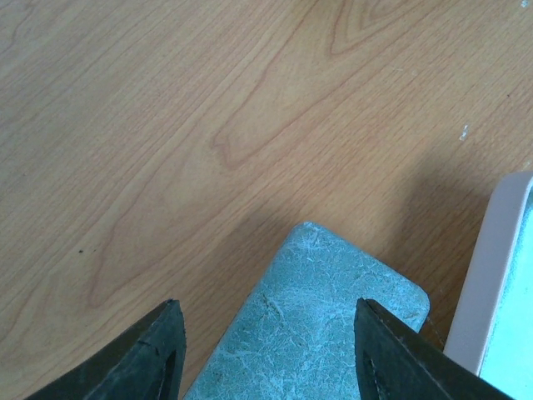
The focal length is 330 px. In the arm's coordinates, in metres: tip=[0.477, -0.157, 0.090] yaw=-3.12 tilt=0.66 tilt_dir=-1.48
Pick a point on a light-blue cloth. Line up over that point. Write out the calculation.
Light-blue cloth: pixel (287, 346)
Going straight down, the gripper lands at: (274, 307)
Error right in the picture ≈ 0.005 m
Error up in the picture ≈ -0.016 m
Picture right, in the arm's axes = (cos(yaw), sin(yaw)) = (cos(-3.12), sin(-3.12)) = (-1.000, -0.022)
Picture up, in the arm's axes = (-sin(yaw), cos(yaw)) = (0.022, -1.000)
Move = error right × picture right + error up × picture up = 0.005 × (-1.000, -0.022) + (-0.016) × (0.022, -1.000) = (-0.005, 0.016) m
New position = tip + move = (0.477, -0.157) + (-0.005, 0.016) = (0.472, -0.141) m
Distance to move = √((-0.005)² + 0.016²) = 0.017 m
Lined up already (within 0.02 m)? 0.017 < 0.02, so yes
